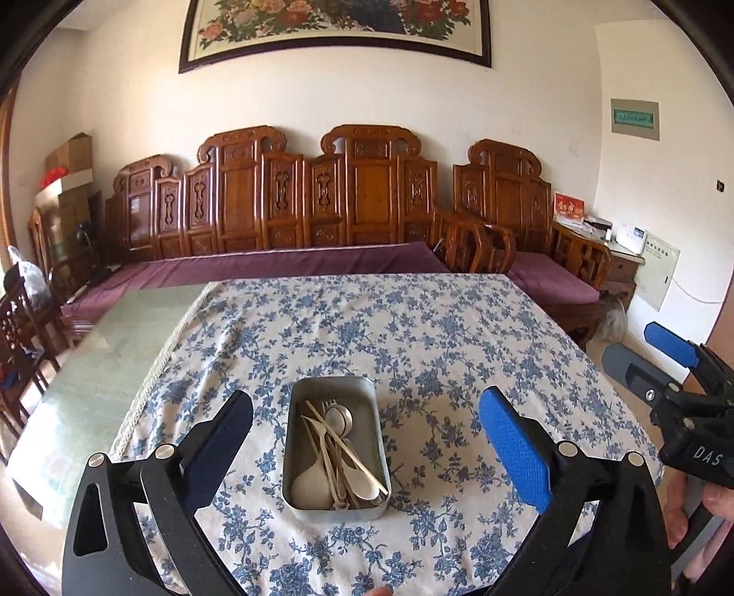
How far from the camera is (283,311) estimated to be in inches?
26.36

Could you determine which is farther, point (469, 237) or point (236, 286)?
point (469, 237)

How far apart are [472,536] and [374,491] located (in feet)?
0.466

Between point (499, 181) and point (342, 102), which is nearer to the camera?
point (342, 102)

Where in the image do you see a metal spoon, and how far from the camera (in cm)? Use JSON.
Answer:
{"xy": [340, 417], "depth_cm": 38.7}

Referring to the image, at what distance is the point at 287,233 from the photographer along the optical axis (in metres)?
1.391

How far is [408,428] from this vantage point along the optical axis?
39.9 centimetres

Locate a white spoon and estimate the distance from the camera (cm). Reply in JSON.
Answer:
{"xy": [308, 486], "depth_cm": 29.3}

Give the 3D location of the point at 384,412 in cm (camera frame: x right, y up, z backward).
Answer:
(2.8, -15.9, -42.7)

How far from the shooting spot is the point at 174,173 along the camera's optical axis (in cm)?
121.9

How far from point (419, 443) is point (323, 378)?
0.174 m

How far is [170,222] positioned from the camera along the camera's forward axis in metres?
1.286

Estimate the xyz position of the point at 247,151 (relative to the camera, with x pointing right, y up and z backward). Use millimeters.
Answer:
(-630, 847, -1218)

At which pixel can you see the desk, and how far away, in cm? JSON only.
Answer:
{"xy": [459, 329], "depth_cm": 62.3}

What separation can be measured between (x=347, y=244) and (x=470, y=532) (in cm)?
135.8

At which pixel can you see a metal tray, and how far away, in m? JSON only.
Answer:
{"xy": [336, 440], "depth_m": 0.354}

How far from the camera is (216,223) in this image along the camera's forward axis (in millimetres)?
1330

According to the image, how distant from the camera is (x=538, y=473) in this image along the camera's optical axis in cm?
6.4

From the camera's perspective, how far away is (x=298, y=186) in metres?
1.320

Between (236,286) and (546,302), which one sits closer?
(236,286)

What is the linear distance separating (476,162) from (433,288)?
1038mm
